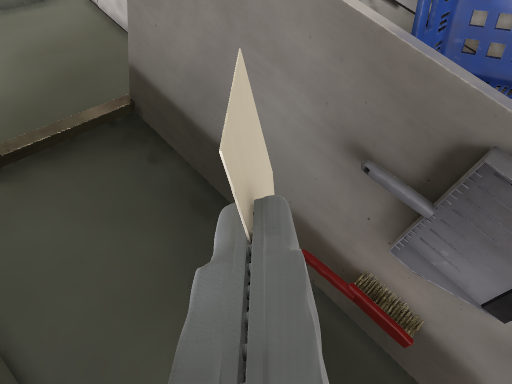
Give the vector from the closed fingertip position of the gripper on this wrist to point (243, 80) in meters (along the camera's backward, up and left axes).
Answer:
(-0.031, 0.055, 0.007)

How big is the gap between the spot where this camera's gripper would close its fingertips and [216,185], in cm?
91.4

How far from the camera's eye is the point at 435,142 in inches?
22.29

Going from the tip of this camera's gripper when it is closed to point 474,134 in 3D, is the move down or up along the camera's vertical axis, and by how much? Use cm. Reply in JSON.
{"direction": "up", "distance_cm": 8.3}

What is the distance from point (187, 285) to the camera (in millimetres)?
919

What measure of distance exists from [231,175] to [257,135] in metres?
0.096

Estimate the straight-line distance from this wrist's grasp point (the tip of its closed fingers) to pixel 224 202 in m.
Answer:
0.953

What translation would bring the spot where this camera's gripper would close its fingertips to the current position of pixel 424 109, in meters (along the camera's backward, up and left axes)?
(-0.407, 0.124, -0.244)

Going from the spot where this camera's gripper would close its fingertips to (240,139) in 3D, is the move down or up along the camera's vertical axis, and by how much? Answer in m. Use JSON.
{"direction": "up", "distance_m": 0.021}

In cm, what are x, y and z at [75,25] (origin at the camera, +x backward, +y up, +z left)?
(-141.6, 62.2, 67.4)

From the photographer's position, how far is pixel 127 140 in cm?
114.5

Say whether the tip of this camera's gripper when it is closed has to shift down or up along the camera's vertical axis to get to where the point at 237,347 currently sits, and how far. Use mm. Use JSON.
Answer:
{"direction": "down", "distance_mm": 26}

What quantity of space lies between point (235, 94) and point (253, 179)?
3.1cm

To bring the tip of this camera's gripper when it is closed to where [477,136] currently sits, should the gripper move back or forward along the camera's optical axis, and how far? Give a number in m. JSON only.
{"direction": "forward", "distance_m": 0.375}

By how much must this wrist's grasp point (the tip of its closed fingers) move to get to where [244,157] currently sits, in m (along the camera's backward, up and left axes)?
(0.021, 0.015, 0.005)

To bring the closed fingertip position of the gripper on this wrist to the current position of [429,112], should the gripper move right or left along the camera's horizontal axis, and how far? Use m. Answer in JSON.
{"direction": "right", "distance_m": 0.250}

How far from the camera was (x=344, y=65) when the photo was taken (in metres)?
0.607

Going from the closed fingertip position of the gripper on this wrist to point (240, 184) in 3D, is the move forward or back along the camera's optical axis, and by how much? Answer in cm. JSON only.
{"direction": "back", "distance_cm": 4.0}

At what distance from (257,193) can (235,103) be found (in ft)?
0.109

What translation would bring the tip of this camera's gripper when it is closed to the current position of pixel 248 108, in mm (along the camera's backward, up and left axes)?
(-26, 41, 5)
